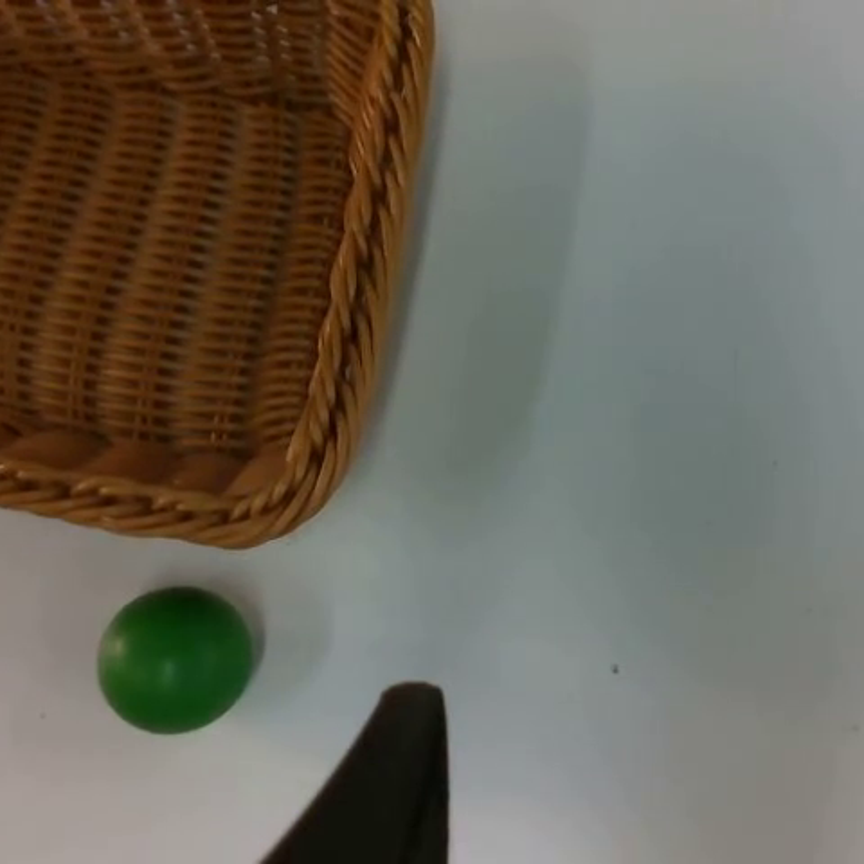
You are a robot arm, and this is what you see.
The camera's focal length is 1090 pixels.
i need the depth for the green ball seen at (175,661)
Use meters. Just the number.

0.32

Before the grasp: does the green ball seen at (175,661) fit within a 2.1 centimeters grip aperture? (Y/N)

N.

